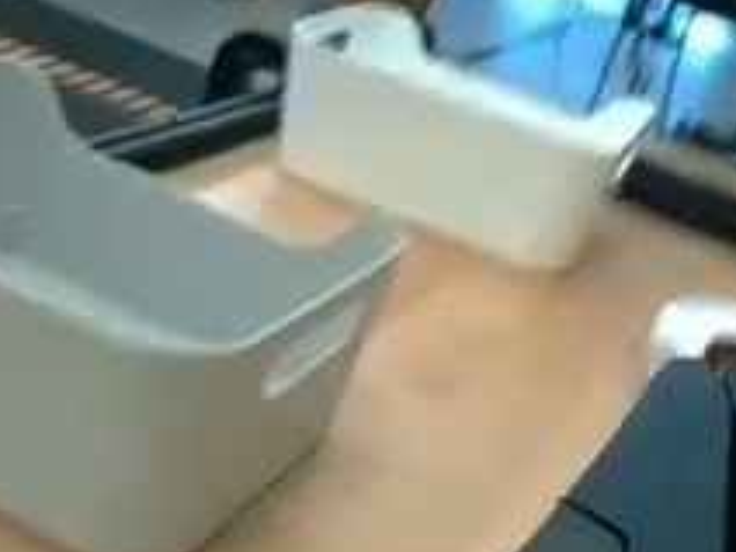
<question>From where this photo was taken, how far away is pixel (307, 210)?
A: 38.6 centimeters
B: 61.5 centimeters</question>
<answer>B</answer>
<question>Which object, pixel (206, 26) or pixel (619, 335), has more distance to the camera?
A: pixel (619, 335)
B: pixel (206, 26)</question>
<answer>B</answer>
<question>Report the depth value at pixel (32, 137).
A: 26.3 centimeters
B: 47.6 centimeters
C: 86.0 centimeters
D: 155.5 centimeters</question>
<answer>B</answer>
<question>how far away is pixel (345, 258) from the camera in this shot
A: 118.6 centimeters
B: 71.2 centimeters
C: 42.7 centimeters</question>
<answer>C</answer>
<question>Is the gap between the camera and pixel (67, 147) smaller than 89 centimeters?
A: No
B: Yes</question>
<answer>B</answer>
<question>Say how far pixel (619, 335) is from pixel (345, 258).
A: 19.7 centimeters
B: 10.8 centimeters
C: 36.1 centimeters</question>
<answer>A</answer>
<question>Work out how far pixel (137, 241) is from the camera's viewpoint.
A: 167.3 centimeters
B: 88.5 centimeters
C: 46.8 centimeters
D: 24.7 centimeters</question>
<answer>C</answer>
